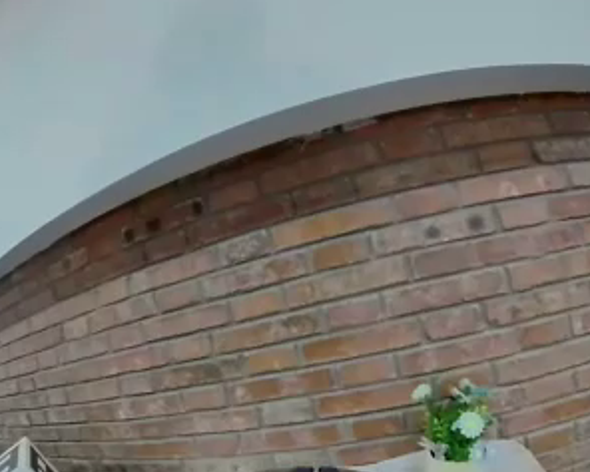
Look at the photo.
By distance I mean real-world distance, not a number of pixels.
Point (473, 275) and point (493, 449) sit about 35.2cm from each other.
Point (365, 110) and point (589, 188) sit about 48.0cm from each other.
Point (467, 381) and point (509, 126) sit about 51.4cm from each other.
